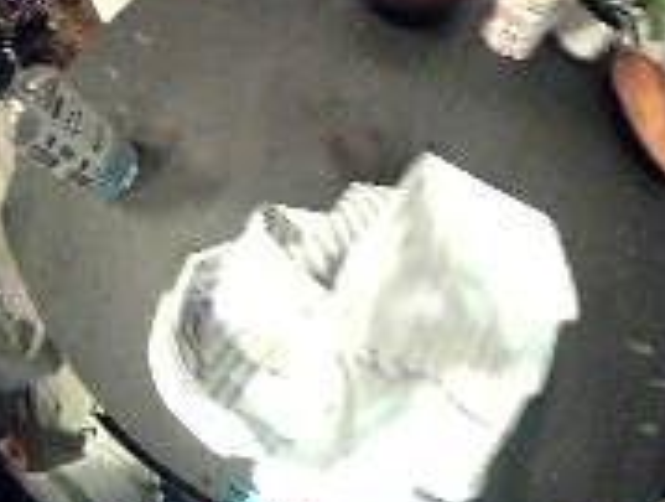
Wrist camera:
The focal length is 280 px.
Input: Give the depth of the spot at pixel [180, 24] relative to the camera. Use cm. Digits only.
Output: 29.1
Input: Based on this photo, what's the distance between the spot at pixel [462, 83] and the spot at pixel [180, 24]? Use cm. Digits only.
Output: 39.4
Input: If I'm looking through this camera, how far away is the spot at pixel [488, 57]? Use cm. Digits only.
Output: 24.2
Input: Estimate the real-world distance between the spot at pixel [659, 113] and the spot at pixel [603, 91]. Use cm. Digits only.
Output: 11.3
